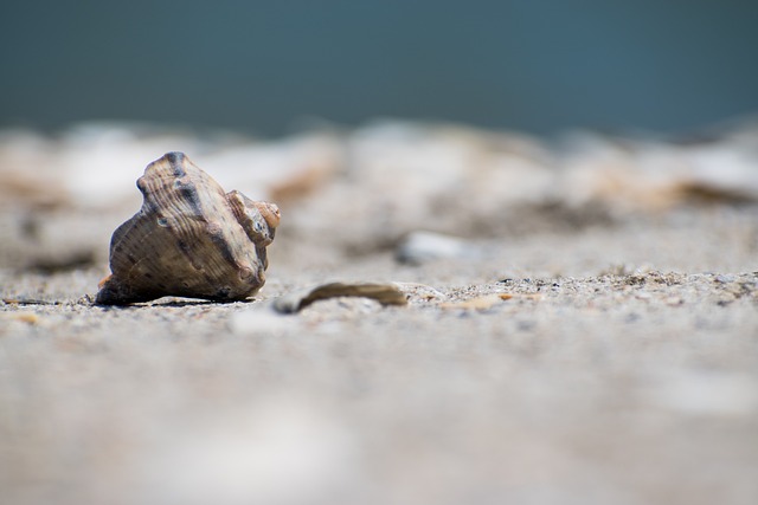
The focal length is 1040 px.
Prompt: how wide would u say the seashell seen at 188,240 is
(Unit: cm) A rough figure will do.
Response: 5 cm

